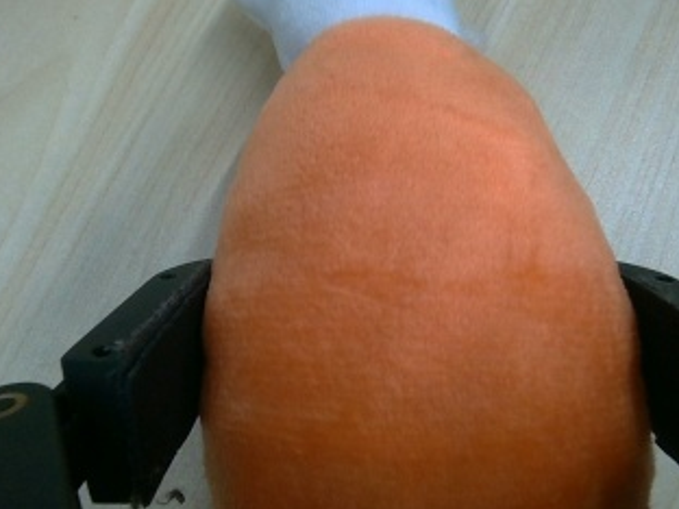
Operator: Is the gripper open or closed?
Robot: Open, around a soft object
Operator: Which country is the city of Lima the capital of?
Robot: Lima is the capital of Peru.
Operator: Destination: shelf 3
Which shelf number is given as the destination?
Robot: The destination is shelf 3.
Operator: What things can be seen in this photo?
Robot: There is a fuzzy orange object with something pale behind it, two gripper fingers and a light wood-grain surface.
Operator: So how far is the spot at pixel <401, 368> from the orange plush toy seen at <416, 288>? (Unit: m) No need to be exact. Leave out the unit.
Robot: 0.01
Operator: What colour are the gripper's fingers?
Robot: The gripper's fingers are black.
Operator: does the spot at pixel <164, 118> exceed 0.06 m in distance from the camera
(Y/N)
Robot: Y.
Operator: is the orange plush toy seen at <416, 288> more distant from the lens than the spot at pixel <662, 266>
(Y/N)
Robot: N.
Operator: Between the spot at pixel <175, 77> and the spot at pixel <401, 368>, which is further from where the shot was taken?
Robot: spot at pixel <175, 77>
